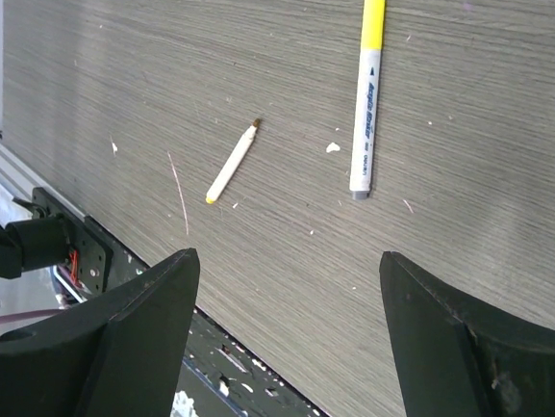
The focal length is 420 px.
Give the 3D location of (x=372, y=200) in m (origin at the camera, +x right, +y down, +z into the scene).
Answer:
(0.061, -0.005, 0.265)

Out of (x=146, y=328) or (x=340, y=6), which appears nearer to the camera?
(x=146, y=328)

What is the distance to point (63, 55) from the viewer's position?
505 mm

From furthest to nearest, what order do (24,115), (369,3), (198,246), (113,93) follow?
(24,115) > (113,93) > (198,246) > (369,3)

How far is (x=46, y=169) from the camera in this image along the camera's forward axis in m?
0.58

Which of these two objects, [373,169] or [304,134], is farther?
[304,134]

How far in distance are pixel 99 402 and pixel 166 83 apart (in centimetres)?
34.9

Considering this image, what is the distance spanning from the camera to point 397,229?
0.26 metres

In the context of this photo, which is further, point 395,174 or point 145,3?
point 145,3

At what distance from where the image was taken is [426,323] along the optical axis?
97mm

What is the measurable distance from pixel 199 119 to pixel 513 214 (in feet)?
0.84

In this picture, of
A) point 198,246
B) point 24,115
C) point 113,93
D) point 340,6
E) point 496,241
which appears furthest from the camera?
point 24,115

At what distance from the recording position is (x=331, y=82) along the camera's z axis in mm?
273

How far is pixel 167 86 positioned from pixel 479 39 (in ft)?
0.88

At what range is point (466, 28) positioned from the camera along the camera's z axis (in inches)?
8.51

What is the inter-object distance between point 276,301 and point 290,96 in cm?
15.8

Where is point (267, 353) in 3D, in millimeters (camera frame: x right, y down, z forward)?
(-8, 121, 346)

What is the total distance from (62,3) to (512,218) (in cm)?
52.5

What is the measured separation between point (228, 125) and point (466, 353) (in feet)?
0.95

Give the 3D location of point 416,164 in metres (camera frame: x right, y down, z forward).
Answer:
(0.083, -0.026, 0.243)

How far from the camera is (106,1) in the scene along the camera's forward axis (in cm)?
43.2

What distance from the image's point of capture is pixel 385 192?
25.9 cm

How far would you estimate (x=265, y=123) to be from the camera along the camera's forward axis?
1.032 feet
